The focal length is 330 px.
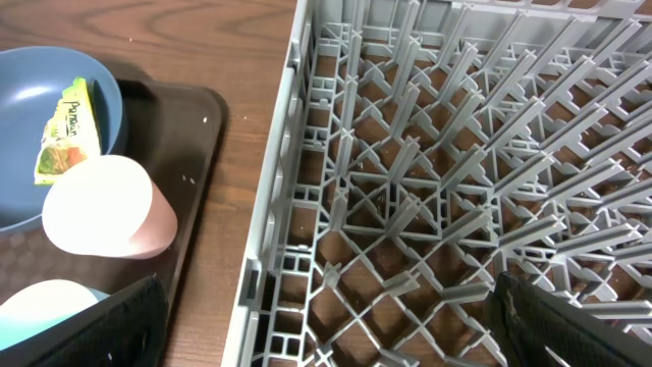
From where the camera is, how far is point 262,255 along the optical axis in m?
0.227

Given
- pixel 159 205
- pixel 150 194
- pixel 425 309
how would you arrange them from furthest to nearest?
1. pixel 425 309
2. pixel 159 205
3. pixel 150 194

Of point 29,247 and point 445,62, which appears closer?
point 29,247

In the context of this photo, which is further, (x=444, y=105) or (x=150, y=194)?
(x=444, y=105)

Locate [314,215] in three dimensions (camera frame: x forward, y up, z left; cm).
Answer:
(32.2, -3.3, 0.8)

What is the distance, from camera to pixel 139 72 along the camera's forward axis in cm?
39.5

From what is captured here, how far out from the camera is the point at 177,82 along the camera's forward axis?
0.391m

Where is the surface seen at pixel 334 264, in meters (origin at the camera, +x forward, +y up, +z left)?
(0.306, -0.076, -0.011)

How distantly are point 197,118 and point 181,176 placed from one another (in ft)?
0.233

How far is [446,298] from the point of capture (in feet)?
0.933

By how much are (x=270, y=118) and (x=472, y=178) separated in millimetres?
224

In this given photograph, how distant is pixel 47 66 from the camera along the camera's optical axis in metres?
0.348

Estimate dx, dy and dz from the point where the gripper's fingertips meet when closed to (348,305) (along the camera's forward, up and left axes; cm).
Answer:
(19.0, -7.1, -2.3)

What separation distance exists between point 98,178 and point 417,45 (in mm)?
287

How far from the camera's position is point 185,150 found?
1.157 feet

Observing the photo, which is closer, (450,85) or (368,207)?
(368,207)

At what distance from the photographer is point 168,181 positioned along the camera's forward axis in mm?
338

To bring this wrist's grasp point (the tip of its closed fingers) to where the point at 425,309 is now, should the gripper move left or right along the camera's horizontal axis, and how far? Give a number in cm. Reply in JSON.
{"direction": "right", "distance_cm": 9.1}

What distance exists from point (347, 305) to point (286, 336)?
57mm

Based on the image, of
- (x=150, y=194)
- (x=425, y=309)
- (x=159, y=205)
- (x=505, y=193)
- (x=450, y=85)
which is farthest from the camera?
(x=450, y=85)

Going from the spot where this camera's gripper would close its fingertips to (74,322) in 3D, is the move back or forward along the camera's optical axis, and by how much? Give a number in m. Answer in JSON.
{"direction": "back", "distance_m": 0.029}

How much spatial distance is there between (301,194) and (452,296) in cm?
16.4

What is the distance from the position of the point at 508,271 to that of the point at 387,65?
252 mm

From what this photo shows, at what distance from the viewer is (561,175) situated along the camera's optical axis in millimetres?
332

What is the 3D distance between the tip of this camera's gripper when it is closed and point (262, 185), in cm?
14.8

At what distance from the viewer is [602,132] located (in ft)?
1.171

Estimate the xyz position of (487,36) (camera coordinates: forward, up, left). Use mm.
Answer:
(395, 175, -198)
